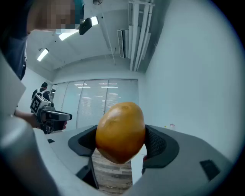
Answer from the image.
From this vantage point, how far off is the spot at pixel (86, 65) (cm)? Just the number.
252.4
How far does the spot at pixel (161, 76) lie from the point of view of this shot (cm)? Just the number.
100.6
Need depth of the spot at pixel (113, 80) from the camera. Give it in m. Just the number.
2.187
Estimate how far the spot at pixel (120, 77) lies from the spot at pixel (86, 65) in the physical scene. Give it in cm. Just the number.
204.0
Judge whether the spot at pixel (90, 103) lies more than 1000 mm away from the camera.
Yes
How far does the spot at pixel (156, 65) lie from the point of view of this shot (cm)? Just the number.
115.8
